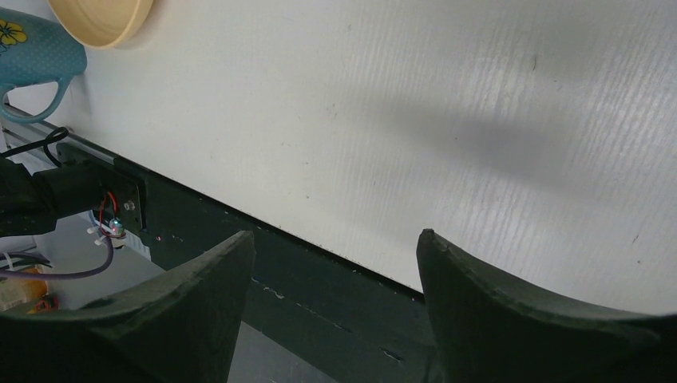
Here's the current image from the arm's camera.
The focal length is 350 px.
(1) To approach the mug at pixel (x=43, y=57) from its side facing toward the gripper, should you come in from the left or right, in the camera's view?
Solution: Right.
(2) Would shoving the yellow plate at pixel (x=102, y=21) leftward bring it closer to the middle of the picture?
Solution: No.
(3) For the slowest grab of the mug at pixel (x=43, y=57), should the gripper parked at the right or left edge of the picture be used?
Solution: Right.
